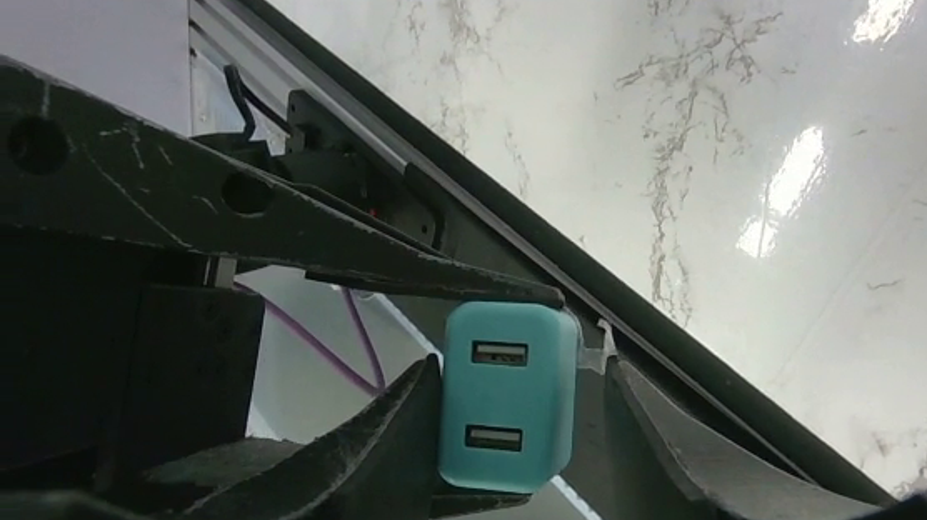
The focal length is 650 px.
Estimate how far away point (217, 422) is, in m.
0.149
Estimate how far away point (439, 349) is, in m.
0.486
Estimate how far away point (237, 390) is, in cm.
15.7
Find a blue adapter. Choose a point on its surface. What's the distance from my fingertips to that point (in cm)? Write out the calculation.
Where the fingertips would meet: at (522, 374), depth: about 14.9 cm
Blue adapter: at (509, 352), depth: about 14.1 cm
Ahead = object depth - fingertip depth = 14.1 - 14.9 = -0.8 cm
Right of the fingertips: about -0.3 cm
Down from the fingertips: about -0.6 cm
Total distance = sqrt(ahead^2 + right^2 + down^2) = sqrt((-0.8)^2 + (-0.3)^2 + (-0.6)^2) = 1.0 cm
